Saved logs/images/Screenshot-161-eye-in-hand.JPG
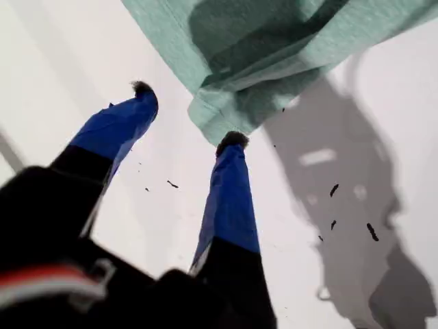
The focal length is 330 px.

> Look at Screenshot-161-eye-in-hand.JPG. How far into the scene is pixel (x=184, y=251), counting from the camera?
32.1 cm.
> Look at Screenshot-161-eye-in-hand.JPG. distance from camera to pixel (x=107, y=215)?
34.6 cm.
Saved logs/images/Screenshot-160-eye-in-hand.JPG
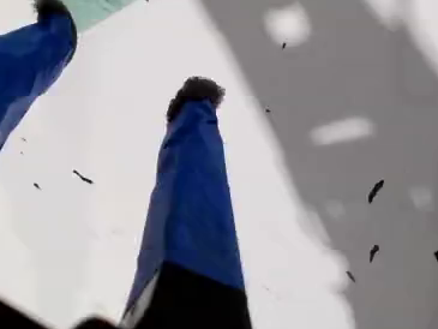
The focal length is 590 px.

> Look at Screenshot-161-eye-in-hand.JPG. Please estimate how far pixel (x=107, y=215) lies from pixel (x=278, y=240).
18.3 cm.
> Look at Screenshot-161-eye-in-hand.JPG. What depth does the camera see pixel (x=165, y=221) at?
31.0 cm.
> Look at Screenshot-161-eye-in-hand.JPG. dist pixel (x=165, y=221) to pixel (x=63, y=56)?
15.9 cm.
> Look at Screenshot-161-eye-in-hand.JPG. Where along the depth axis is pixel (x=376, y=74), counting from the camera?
17.1 cm.
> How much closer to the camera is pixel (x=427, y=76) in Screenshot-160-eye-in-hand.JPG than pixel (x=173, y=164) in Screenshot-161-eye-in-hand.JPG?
8.1 cm.
